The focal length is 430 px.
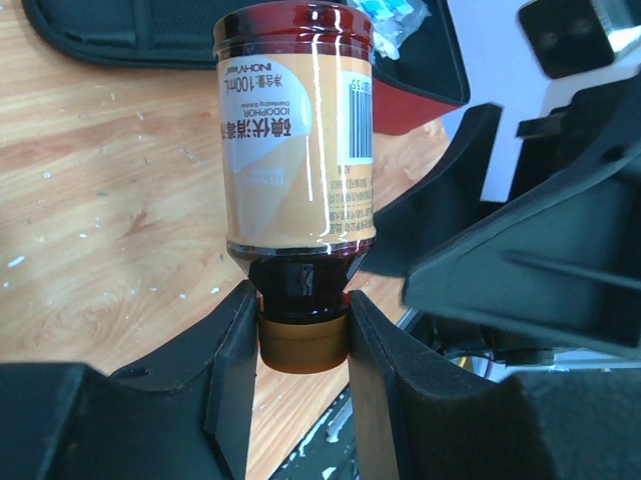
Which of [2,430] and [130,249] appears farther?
[130,249]

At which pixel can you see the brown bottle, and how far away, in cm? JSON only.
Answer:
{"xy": [295, 140], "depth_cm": 10.6}

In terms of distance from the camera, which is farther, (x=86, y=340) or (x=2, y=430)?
(x=86, y=340)

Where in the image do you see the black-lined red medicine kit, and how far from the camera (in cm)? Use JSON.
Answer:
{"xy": [123, 35], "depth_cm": 27.0}

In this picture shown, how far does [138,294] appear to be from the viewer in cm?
27.1

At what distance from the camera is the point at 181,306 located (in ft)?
0.952

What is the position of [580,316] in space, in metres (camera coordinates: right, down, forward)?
(0.091, 0.027, 0.154)

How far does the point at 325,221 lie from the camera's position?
11.0 centimetres

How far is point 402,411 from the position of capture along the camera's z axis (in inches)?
2.59

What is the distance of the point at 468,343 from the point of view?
1.526 ft

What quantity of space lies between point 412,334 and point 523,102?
15.85 inches

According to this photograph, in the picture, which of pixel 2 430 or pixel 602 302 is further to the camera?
pixel 602 302

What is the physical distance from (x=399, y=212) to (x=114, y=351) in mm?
185

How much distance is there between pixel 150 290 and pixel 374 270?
0.497 feet

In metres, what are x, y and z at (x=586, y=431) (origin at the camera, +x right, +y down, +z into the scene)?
(0.019, 0.014, 0.032)

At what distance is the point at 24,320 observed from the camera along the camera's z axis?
223 mm

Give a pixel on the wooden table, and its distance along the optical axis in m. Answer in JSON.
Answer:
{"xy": [22, 199], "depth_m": 0.236}

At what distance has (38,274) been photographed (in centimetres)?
23.3

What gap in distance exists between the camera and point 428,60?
1.792ft

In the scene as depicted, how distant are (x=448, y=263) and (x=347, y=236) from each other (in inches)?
1.69
